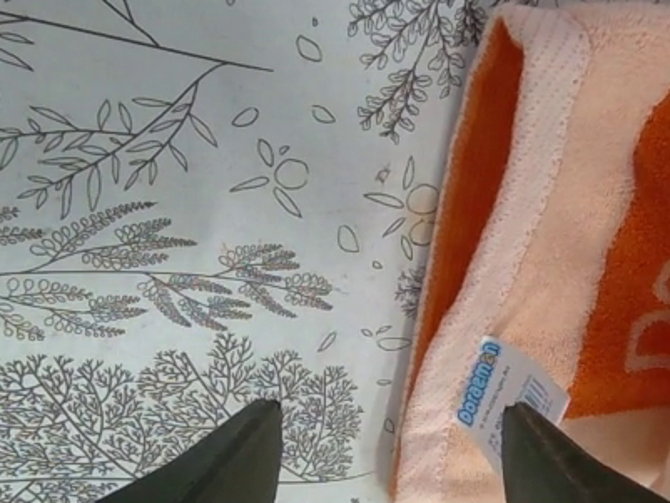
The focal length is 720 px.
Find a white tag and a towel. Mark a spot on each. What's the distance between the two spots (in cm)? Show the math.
White tag: at (510, 381), depth ≈ 22.0 cm
Towel: at (637, 119), depth ≈ 18.6 cm
Difference in the image plane ≈ 7.6 cm
Depth difference = 22.0 - 18.6 = 3.4 cm
Total distance = √(difference in the image plane² + depth difference²) = √(7.6² + 3.4²) = 8.3 cm
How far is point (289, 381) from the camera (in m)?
0.207
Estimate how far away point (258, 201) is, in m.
0.175
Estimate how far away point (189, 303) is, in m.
0.182
